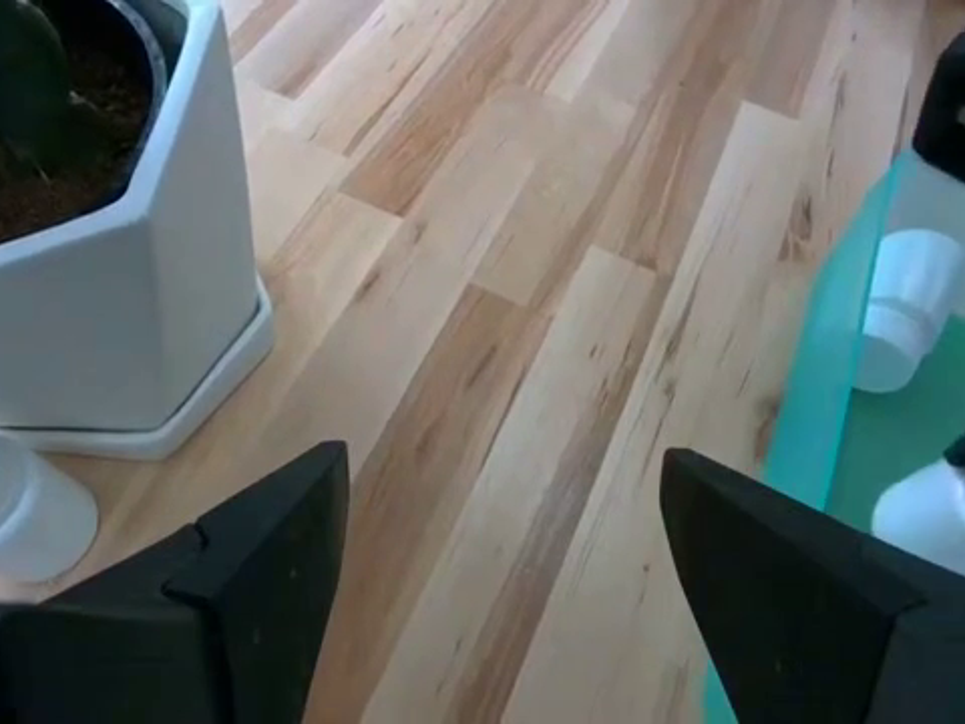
Q1. How far off are the gripper fingertips from the plant pot at (47, 240)?
A1. approximately 11.6 cm

